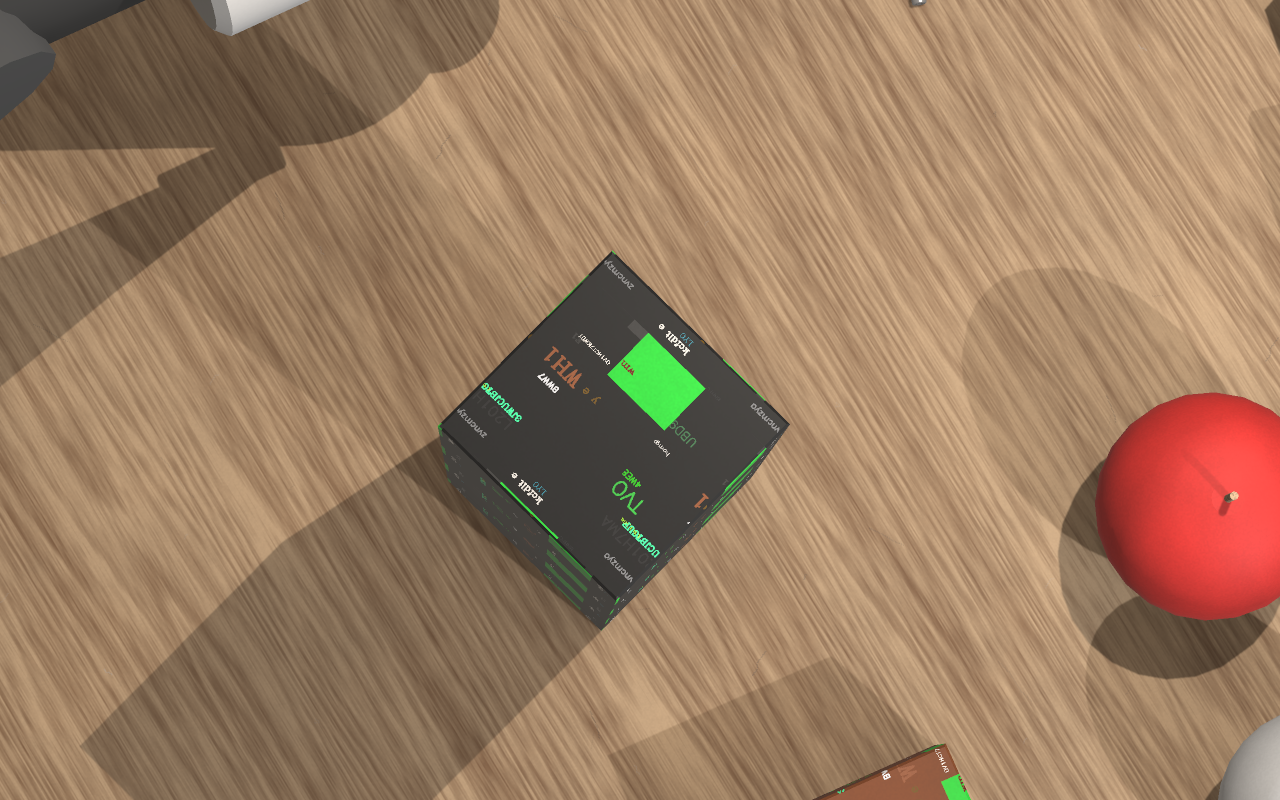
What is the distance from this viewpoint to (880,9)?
1.293 m

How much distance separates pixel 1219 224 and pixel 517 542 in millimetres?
249

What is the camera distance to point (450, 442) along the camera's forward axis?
1.105 metres

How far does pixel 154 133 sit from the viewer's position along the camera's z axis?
4.203 ft

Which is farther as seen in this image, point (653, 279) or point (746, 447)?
point (653, 279)

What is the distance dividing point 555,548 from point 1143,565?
8.28 inches

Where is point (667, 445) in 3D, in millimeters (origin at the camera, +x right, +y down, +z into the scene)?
(7, 12, 1093)

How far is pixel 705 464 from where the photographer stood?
3.586 feet

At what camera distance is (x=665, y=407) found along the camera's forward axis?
109.4 centimetres

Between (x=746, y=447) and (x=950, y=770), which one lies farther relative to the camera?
(x=950, y=770)

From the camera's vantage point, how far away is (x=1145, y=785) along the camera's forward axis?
1.270 m

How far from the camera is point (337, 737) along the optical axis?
1.264 m

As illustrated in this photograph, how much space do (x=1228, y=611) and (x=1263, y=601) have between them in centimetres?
1.1

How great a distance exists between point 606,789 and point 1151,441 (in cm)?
20.2

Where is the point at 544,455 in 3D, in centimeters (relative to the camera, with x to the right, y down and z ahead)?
(-2.6, 1.5, 109.2)

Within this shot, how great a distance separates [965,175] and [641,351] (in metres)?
0.226

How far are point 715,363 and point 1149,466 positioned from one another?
7.38 inches

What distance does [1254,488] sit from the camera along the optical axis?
3.991 ft

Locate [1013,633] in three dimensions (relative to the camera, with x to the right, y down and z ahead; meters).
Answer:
(0.118, 0.074, 1.274)

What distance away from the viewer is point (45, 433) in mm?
1270
